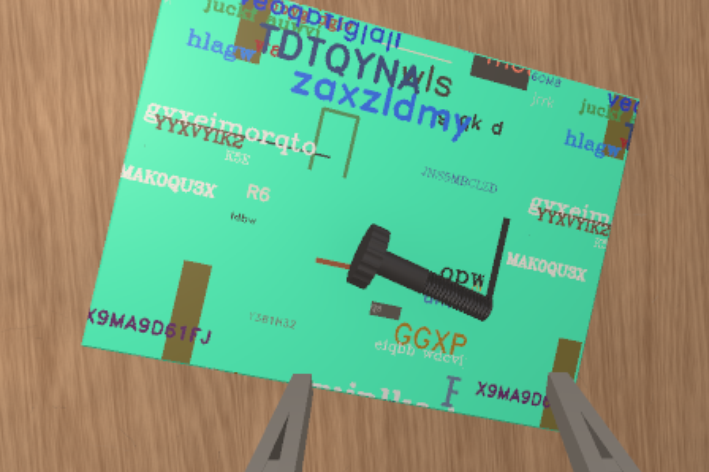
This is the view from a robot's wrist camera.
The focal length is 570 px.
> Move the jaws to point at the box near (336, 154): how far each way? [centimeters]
2.9 cm left and 1.8 cm up
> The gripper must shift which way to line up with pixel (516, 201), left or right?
Right
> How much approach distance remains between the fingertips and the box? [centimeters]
About 10.9 cm
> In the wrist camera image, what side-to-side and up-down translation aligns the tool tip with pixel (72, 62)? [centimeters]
13.4 cm left and 5.0 cm up
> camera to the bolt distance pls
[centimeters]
About 21.1 cm
